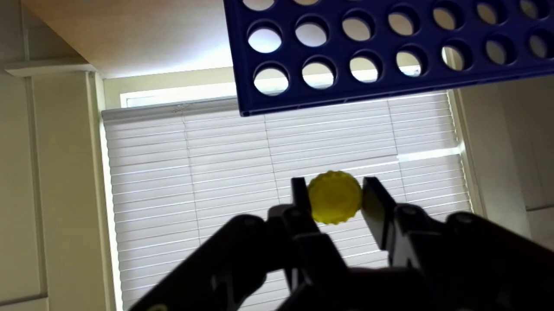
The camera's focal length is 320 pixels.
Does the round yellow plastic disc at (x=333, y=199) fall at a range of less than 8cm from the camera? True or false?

false

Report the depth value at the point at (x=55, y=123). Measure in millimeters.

I'd estimate 689mm.

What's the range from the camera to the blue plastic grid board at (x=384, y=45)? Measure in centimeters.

23cm from the camera.

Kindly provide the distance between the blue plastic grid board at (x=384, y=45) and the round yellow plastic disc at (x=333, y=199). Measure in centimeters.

Roughly 13cm in a straight line.

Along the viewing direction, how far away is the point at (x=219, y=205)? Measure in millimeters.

Somewhere near 728mm.

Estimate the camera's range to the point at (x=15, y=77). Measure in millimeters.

Estimated at 692mm.

